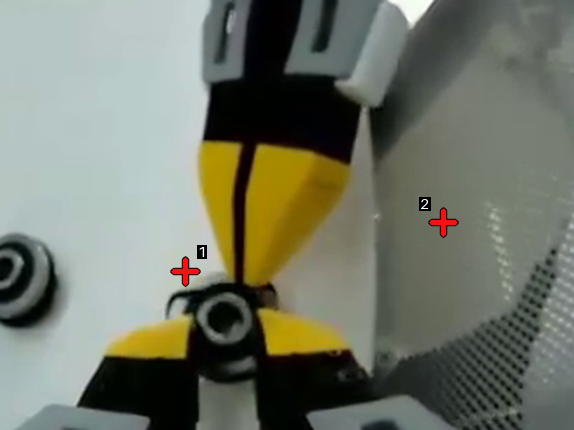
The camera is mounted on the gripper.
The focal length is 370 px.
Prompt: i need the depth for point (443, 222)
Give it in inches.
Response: 7.5 in

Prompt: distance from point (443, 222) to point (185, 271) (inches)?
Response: 5.3 in

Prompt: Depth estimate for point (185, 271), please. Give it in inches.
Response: 6.2 in

